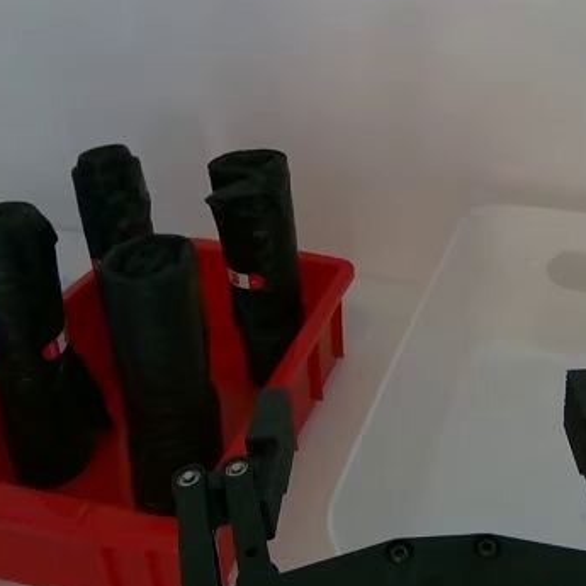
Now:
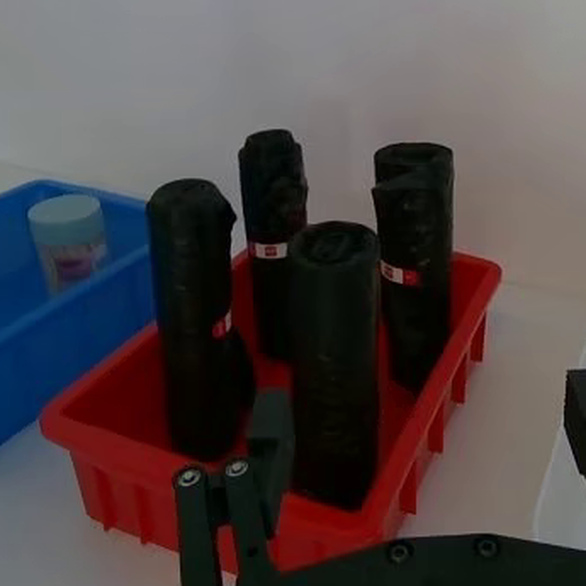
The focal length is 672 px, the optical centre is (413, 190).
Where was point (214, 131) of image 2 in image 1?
[68, 147]
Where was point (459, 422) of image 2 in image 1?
[317, 418]
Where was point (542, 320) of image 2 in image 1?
[405, 311]
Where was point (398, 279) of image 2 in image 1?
[244, 284]
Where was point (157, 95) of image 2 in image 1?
[3, 113]
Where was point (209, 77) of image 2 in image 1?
[57, 91]
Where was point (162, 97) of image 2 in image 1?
[8, 115]
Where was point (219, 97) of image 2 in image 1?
[70, 112]
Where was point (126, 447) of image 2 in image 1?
out of view
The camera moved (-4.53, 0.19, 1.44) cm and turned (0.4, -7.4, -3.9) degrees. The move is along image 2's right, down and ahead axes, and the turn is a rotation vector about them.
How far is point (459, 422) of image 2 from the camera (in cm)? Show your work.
In image 1: (317, 418)
Lens distortion: small
Without the rotation = (317, 418) rotated by (-0.4, 7.4, 3.9) degrees = (389, 417)
Shift in x = 389 - 459 = -70 px
Pixels from centre = 389 - 413 = -24 px
Depth = (focal length · move right - pixels from centre · move ahead) / shift = (672 · (-4.53) - (-24) · 1.44) / (-70) = (-3044.16 - (-34.56)) / (-70) = -3009.6 / (-70) = 43.0 cm
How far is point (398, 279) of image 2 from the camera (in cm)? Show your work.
In image 1: (244, 284)
Lens distortion: small
Without the rotation = (244, 284) rotated by (-0.4, 7.4, 3.9) degrees = (328, 278)
Shift in x = 328 - 398 = -70 px
Pixels from centre = 328 - 413 = -85 px
Depth = (focal length · move right - pixels from centre · move ahead) / shift = (672 · (-4.53) - (-85) · 1.44) / (-70) = (-3044.16 - (-122.4)) / (-70) = -2921.76 / (-70) = 41.7 cm
